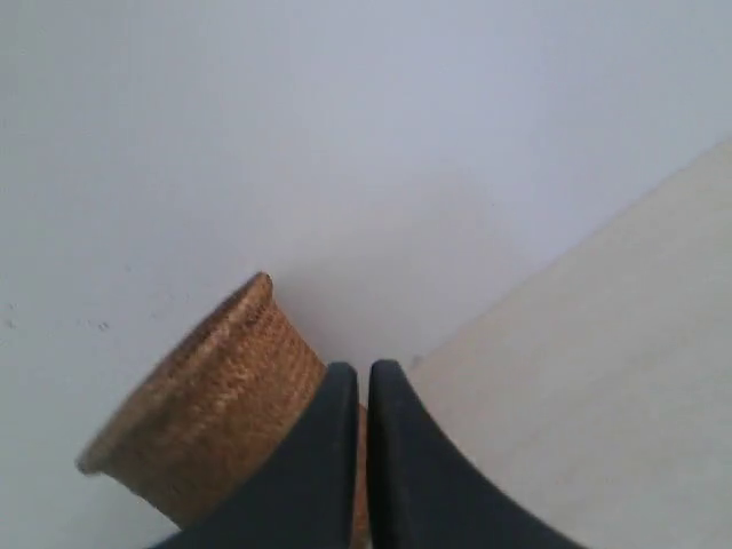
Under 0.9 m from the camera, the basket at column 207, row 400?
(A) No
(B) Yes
(B)
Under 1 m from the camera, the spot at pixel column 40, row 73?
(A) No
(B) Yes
(B)
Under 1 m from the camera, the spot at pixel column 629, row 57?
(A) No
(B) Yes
(B)
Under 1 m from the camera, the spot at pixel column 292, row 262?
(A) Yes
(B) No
(A)
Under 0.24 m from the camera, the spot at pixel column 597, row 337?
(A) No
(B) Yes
(A)
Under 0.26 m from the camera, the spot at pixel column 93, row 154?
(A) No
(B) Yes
(A)
